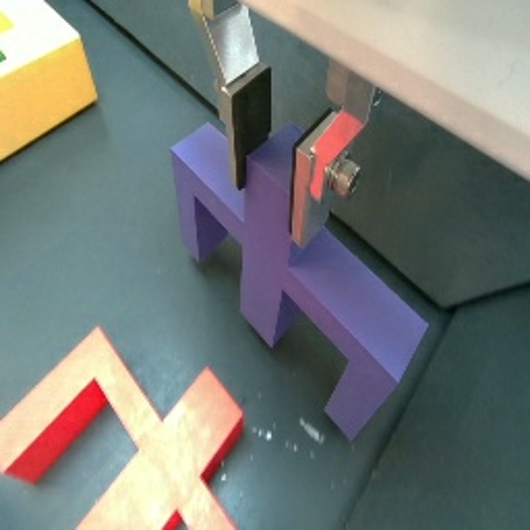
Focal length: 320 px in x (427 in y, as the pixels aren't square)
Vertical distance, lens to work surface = 21.6 centimetres.
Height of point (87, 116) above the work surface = 0.0 centimetres.
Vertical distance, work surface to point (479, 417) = 3.6 centimetres.
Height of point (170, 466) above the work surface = 3.0 centimetres.
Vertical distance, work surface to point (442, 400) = 2.1 centimetres.
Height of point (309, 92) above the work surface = 5.1 centimetres.
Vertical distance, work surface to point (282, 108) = 3.5 centimetres.
